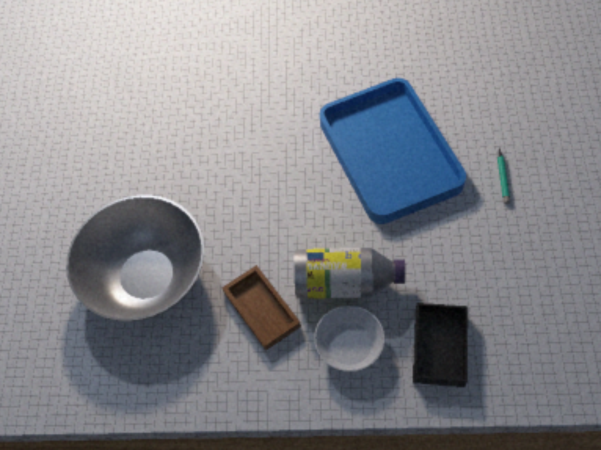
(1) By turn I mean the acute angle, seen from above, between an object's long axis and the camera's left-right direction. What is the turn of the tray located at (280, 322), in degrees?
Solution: 55°
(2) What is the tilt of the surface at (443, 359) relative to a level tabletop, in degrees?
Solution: 0°
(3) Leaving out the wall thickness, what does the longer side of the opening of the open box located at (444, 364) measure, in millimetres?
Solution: 89 millimetres
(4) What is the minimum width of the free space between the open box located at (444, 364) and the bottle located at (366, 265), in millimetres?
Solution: 28 millimetres
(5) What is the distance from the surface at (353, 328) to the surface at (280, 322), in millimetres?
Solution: 92 millimetres
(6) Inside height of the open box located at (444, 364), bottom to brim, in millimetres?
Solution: 22 millimetres
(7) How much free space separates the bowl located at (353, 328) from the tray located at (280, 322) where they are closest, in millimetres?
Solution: 25 millimetres
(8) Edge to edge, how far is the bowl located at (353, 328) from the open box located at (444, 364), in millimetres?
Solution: 37 millimetres
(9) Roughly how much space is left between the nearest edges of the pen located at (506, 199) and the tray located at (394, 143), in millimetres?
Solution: 47 millimetres
